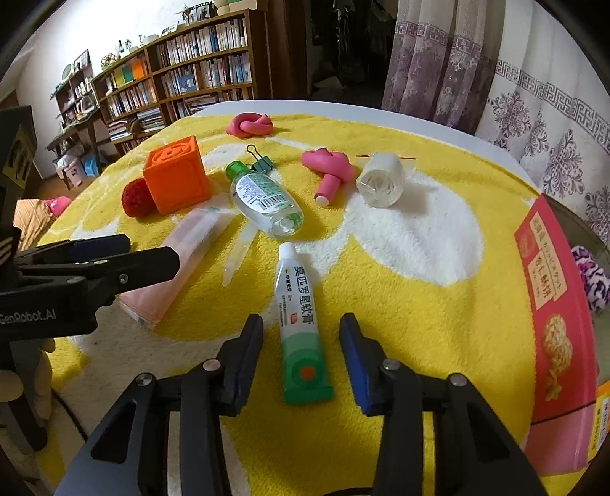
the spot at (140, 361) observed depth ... 109 mm
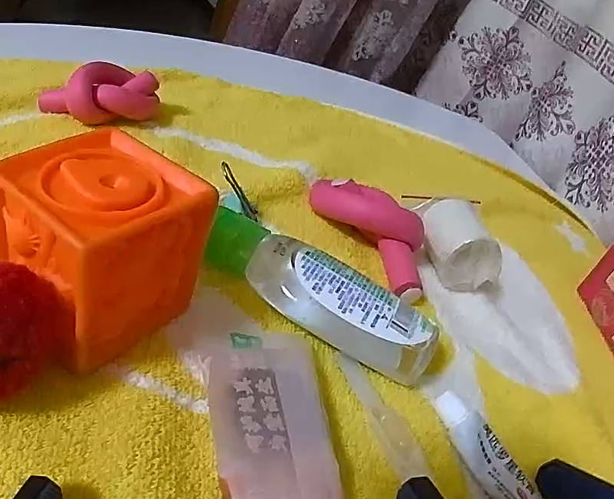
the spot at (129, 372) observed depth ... 137 mm
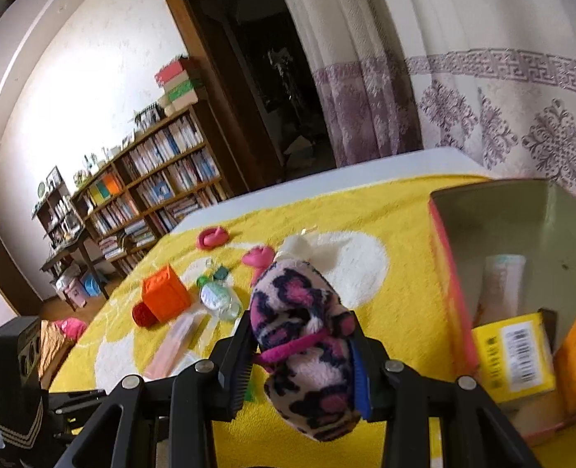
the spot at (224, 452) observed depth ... 134 mm
